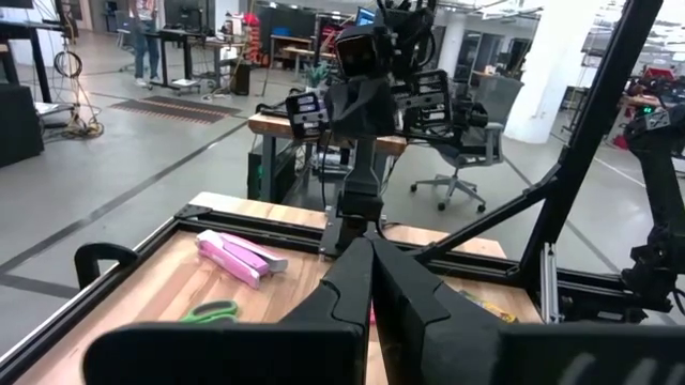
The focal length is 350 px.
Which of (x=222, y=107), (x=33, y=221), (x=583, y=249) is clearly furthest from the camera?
(x=222, y=107)

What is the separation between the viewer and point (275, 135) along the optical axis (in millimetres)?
1739

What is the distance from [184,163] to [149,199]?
2.503ft

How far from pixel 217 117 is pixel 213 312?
15.585 feet

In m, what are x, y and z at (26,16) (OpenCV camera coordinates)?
(-3.100, -1.740, 3.352)

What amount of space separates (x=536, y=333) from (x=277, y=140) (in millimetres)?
1958

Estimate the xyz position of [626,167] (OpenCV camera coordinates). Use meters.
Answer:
(4.110, -0.405, 4.994)

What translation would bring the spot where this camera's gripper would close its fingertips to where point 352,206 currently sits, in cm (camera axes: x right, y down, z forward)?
(0.5, 0.4, 56.5)

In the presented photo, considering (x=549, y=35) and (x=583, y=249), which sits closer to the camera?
(x=583, y=249)

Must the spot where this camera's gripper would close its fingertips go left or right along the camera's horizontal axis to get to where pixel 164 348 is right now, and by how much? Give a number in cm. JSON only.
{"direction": "left", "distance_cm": 2.8}

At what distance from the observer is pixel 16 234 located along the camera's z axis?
201.4 centimetres

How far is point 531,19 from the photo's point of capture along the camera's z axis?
4.53 metres

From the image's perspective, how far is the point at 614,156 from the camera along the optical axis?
213.06 inches

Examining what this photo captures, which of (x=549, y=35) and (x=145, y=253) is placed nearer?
(x=145, y=253)

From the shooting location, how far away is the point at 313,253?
2.377 ft

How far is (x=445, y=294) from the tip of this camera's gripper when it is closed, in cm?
4.3

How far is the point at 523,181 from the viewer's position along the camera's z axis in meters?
3.94

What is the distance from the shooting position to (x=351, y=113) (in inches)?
15.76

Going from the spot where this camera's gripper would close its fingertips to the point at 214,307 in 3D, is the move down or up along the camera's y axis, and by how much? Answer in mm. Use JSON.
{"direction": "down", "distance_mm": 159}

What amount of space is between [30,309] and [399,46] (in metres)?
2.00

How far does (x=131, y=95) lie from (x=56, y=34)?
1.52m

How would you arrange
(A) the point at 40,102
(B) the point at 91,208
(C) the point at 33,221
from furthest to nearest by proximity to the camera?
(A) the point at 40,102, (B) the point at 91,208, (C) the point at 33,221

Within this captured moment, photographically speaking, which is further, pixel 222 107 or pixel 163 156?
pixel 222 107

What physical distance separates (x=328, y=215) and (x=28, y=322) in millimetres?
1559

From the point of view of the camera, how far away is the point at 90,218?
2256 mm

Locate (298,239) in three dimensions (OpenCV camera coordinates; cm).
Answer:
(-9.9, 9.4, 74.0)

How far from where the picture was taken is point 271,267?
2.100ft
